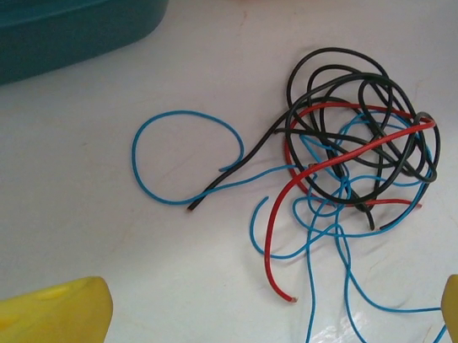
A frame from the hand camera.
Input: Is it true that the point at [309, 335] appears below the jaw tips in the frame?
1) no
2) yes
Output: 2
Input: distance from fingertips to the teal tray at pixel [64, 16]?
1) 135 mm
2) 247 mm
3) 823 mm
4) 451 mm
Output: 1
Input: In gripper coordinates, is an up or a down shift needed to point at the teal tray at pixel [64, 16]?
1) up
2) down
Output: 1
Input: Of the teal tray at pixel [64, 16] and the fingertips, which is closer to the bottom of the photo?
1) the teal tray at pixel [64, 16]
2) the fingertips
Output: 2
